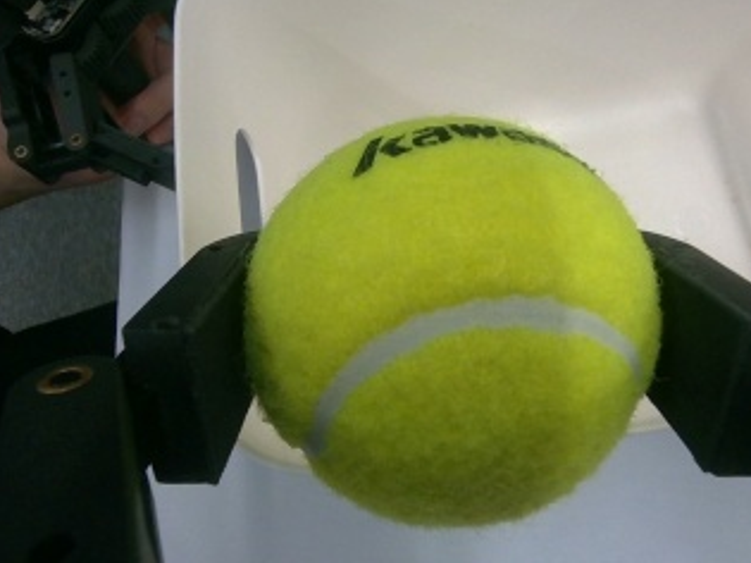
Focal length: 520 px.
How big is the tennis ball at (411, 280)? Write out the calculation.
Real span ≈ 6.1 cm
Opposite edges: (307, 176), (597, 466)
Apparent span = √((597 - 307)² + (466 - 176)²) = 410 px
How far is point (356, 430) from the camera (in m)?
0.070
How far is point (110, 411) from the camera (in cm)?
6.3
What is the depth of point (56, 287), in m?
1.112
